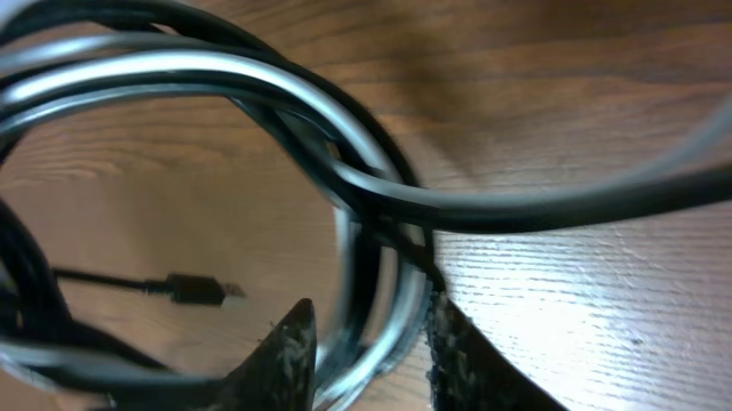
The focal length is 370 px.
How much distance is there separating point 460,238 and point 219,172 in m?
0.199

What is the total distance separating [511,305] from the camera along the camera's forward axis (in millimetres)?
199

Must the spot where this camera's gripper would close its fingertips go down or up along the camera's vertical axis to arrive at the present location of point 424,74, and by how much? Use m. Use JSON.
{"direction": "up", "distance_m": 0.102}

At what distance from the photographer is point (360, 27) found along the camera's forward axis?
20.5 centimetres

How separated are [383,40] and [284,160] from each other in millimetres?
105

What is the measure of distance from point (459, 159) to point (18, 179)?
655mm

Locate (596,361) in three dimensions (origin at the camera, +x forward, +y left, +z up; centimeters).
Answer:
(18.3, -11.6, -7.9)

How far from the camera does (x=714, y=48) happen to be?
5.32 inches

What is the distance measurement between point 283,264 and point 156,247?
179 millimetres

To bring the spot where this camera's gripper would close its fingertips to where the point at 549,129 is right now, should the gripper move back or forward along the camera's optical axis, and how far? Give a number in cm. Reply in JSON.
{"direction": "forward", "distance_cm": 7.4}

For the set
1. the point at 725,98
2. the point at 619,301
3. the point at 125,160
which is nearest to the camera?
the point at 725,98

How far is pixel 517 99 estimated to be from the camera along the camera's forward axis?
0.173m

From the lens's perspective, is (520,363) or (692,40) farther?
(520,363)

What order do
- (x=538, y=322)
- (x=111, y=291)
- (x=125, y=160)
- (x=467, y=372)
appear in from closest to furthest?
(x=467, y=372) → (x=538, y=322) → (x=125, y=160) → (x=111, y=291)

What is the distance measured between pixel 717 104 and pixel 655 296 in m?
0.082

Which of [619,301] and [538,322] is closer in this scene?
[619,301]

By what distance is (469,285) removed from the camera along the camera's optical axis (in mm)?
209

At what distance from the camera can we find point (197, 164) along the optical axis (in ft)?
1.018

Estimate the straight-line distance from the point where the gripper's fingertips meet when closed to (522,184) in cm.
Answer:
12.4

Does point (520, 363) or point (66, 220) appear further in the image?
point (66, 220)

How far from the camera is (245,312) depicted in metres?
0.326

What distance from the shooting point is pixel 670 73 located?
143mm

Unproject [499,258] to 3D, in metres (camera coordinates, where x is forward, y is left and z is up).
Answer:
(0.196, -0.072, -0.029)

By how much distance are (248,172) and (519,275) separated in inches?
7.82

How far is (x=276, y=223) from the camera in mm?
278

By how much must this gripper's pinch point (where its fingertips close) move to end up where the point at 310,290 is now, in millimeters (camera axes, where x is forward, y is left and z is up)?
(182, 39, -30)

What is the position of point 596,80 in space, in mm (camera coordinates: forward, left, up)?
(155, -99, 52)
